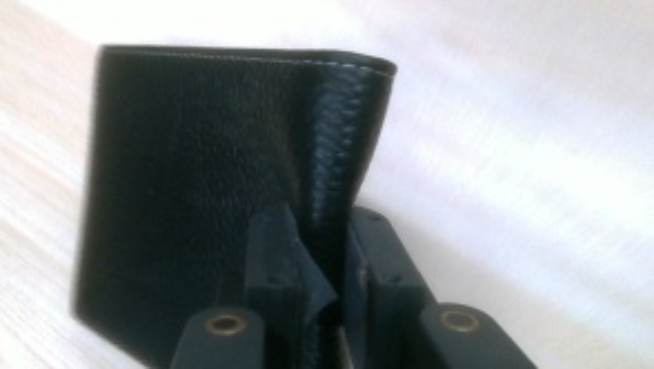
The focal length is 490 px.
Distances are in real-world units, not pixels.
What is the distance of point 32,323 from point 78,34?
0.115 m

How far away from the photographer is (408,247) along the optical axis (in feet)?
0.523

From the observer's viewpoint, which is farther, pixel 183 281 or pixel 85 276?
pixel 85 276

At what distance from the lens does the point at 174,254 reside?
148 mm

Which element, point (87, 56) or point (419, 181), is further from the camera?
point (87, 56)

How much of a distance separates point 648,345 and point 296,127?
0.409 ft

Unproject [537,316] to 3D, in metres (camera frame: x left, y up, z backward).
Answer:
(-0.063, -0.041, -0.153)

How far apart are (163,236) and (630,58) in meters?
0.156

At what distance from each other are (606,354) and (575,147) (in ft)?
0.205

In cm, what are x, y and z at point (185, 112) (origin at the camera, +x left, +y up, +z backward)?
(4.2, 2.1, -14.1)

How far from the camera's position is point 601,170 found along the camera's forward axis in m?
0.157

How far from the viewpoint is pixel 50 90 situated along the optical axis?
0.183 metres

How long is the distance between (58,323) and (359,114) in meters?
0.146

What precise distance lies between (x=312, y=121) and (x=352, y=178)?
14 millimetres

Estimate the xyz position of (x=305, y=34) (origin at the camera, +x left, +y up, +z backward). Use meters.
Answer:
(0.008, 0.053, -0.175)

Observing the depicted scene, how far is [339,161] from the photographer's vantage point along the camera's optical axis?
9.5 centimetres

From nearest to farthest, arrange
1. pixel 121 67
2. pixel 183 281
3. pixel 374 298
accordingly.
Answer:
pixel 374 298 → pixel 183 281 → pixel 121 67

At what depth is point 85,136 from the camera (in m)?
0.178

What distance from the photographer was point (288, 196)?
10.5 cm

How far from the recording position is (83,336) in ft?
0.550

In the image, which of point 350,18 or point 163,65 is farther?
point 350,18

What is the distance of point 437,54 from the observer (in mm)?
168

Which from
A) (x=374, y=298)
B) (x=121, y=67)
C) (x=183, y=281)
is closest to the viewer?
(x=374, y=298)
